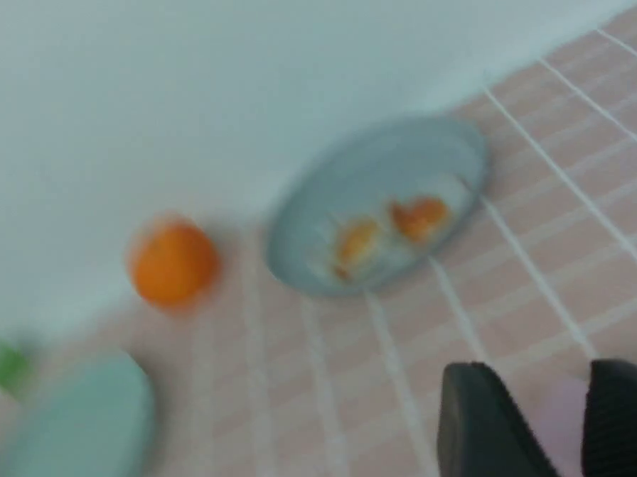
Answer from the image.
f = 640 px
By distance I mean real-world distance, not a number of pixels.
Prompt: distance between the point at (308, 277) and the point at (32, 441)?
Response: 263 mm

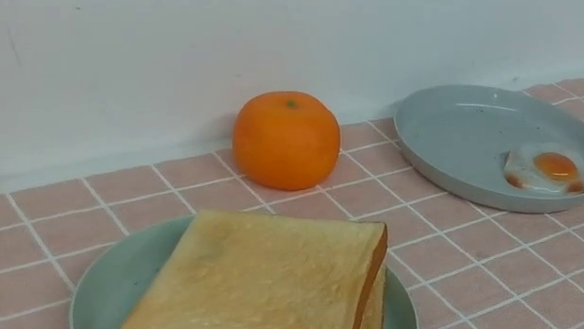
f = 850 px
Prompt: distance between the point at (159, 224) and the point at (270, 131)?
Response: 110 mm

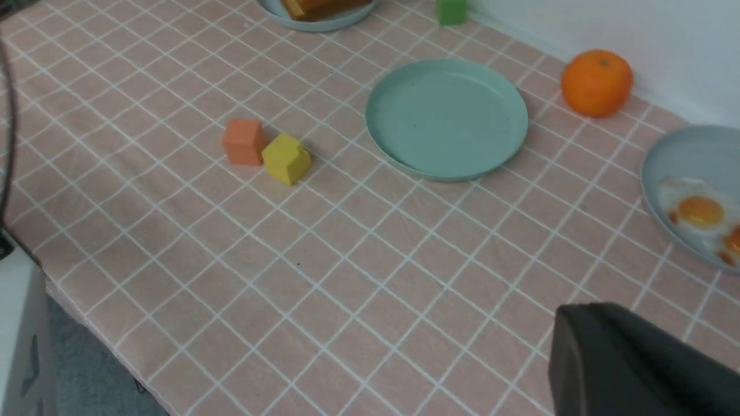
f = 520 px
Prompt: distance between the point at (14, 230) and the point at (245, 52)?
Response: 346 mm

